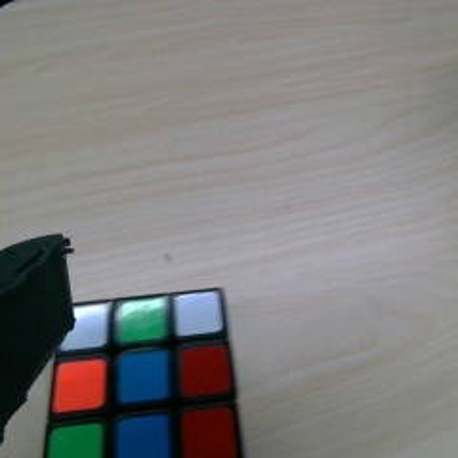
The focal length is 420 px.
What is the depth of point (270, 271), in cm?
21.3
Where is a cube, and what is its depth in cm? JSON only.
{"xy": [144, 376], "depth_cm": 12.5}
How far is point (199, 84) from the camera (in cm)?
30.0
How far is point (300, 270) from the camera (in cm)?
21.4
